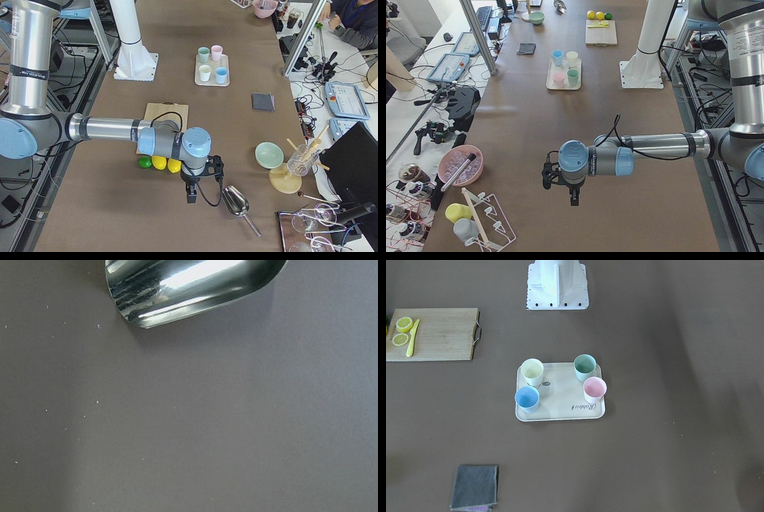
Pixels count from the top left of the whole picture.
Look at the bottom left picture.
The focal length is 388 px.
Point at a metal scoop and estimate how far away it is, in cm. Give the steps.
Location: (200, 261)
Edge pixels: (105, 271), (279, 271)
Span in pixels = 279 - 105 = 174 px
Physical span ≈ 13.4 cm
Distance = focal length · physical span / span in pixels = 388 · 13.4 / 174 = 29.9 cm
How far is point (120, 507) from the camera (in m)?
0.336
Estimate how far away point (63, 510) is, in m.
0.333
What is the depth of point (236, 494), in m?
0.340
